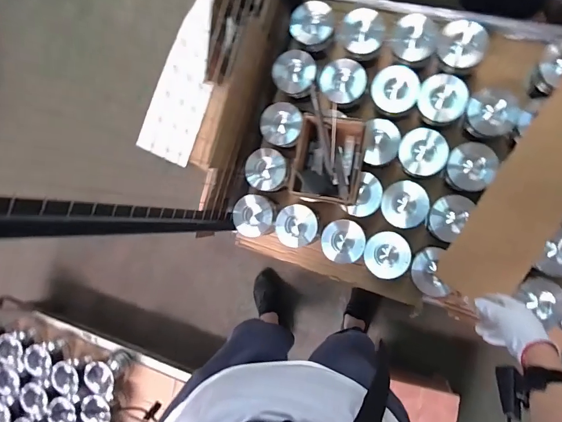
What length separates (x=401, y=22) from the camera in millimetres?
897

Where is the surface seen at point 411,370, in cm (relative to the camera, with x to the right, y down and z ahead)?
(43.8, 53.2, 119.9)

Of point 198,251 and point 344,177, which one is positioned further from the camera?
point 198,251

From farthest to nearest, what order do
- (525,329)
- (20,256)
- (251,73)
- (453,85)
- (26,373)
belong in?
(20,256) → (26,373) → (251,73) → (453,85) → (525,329)

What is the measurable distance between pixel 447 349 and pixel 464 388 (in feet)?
0.365

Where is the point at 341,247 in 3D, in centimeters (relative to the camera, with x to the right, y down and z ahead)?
(16.0, 9.4, 94.3)

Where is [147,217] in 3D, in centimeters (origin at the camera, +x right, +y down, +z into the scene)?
(-26.2, 1.4, 74.5)

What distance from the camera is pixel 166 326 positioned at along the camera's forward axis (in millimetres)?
1483

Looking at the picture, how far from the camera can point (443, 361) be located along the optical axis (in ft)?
3.647

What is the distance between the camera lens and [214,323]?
1.436 meters

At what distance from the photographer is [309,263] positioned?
1.050 m

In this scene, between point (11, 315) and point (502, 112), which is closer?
point (502, 112)

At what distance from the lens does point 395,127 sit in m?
0.893

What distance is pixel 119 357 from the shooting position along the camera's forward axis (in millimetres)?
1303

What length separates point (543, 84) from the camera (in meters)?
0.846

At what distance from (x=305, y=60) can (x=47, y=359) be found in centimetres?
129.0

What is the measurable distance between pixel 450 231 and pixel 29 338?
1439 mm

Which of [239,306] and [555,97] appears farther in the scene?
[239,306]

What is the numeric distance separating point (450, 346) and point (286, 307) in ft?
1.834

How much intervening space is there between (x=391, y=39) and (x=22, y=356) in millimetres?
1537

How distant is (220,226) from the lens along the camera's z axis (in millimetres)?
968

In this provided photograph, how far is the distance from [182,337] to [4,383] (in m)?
0.599

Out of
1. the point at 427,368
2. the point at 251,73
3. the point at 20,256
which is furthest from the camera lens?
the point at 20,256
